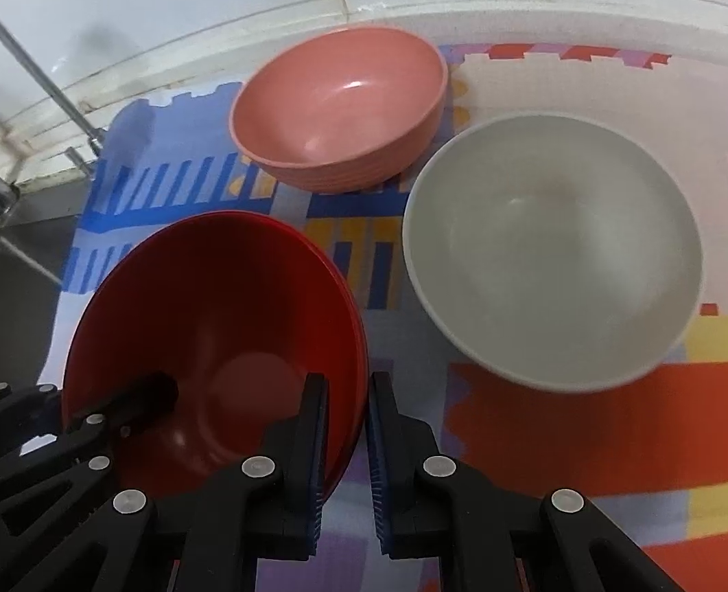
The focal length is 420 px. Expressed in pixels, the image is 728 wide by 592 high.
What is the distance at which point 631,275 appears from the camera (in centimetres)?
17.7

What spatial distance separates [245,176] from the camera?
273 millimetres

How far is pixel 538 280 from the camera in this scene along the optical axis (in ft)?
0.641

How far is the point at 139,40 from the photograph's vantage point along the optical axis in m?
0.291

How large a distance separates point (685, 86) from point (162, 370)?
36.8 cm

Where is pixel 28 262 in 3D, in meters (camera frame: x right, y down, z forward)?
(-0.349, -0.029, 0.339)

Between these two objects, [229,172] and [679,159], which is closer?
[679,159]

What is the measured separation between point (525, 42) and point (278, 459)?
0.306 metres

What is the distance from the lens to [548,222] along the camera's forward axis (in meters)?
0.201

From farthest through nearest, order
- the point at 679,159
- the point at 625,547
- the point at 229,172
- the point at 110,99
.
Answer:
the point at 110,99, the point at 229,172, the point at 679,159, the point at 625,547

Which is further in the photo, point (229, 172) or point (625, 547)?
point (229, 172)

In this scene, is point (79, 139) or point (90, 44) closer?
point (90, 44)

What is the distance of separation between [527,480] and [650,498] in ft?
0.202

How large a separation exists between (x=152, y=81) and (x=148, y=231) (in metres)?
0.167

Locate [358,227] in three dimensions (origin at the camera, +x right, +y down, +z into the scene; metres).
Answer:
(-0.003, -0.038, 0.232)

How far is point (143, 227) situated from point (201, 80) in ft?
0.482

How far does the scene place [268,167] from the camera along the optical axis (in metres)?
0.201

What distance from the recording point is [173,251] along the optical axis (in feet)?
0.494

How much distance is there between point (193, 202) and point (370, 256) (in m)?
0.141

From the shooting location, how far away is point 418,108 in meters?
0.230

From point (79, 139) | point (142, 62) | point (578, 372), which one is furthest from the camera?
point (79, 139)

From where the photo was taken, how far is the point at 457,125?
246 mm

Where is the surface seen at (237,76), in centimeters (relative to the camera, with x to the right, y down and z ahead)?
(-10.5, -18.3, 31.0)
